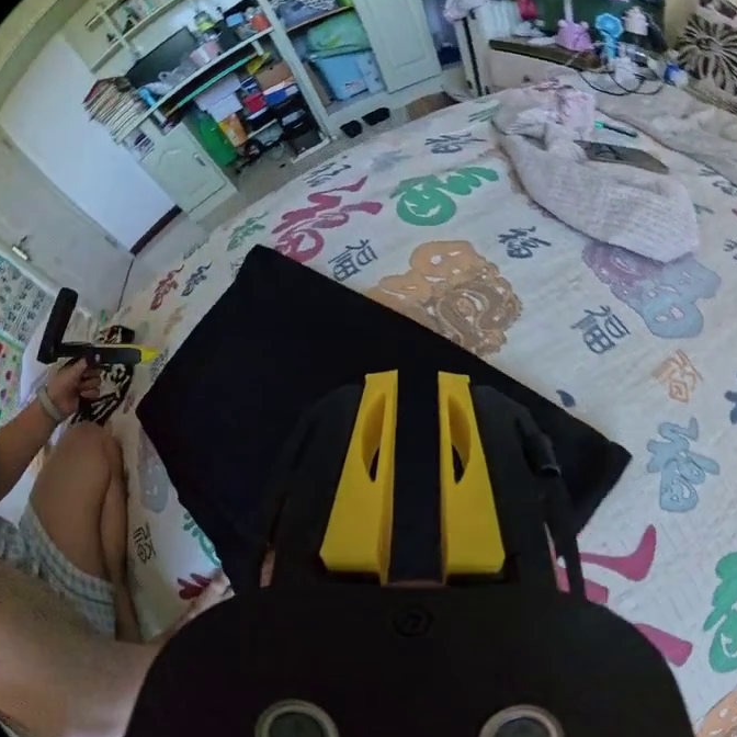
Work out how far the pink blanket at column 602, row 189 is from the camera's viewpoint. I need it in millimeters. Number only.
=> 246
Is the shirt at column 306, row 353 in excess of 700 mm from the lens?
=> no
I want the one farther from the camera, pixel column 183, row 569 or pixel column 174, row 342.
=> pixel column 174, row 342
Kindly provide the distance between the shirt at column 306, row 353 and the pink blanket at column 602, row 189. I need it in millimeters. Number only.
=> 384
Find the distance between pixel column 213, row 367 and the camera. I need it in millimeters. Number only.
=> 394
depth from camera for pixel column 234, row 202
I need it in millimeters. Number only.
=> 1694
